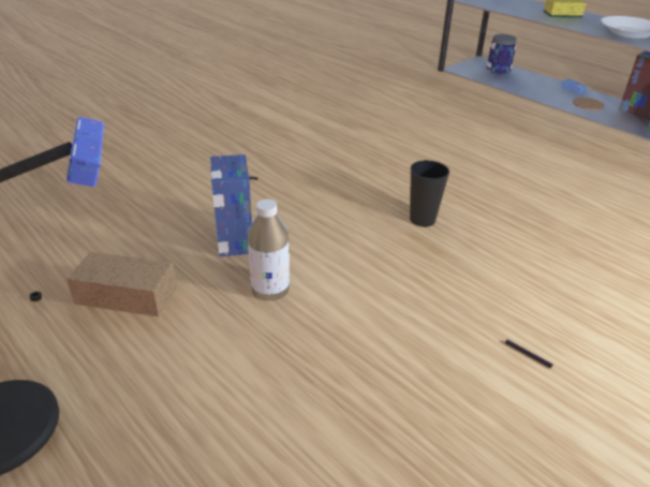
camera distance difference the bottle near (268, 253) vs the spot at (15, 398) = 12.6 centimeters
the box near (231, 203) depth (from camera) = 95.6 centimeters
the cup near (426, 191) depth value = 105.0 centimeters
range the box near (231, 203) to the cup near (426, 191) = 36.1 centimeters
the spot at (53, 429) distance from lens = 71.8 centimeters
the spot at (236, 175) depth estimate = 94.6 centimeters
